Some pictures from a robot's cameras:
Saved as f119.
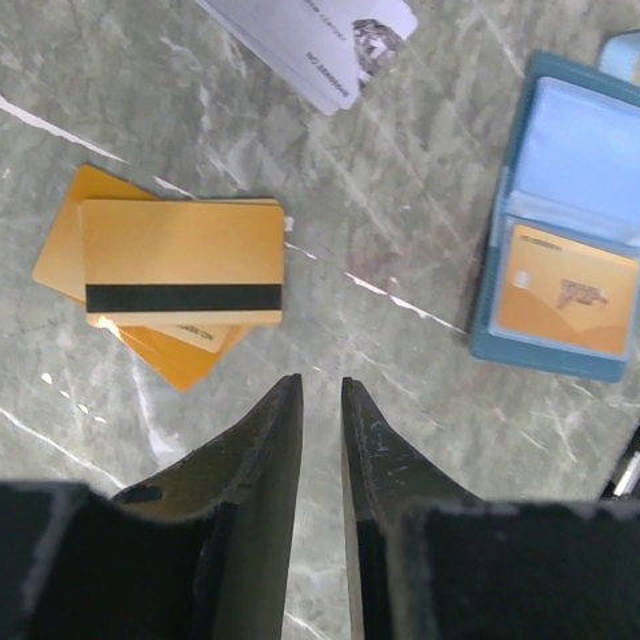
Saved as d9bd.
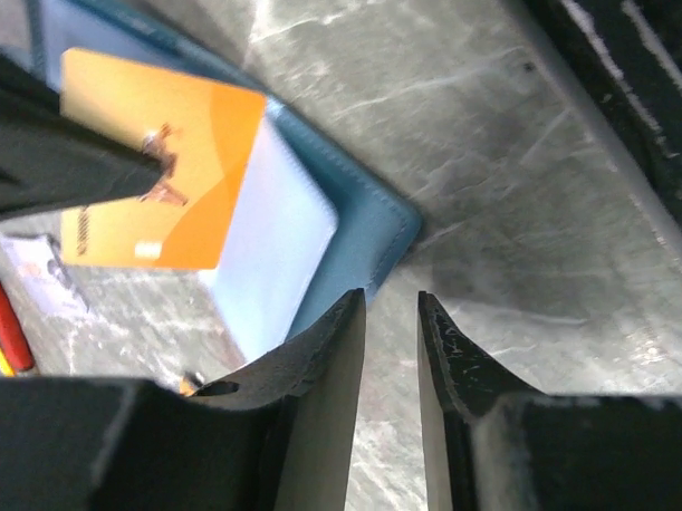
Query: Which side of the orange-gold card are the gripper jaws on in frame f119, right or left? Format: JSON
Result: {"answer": "left"}
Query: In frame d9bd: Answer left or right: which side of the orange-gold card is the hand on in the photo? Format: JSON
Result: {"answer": "right"}
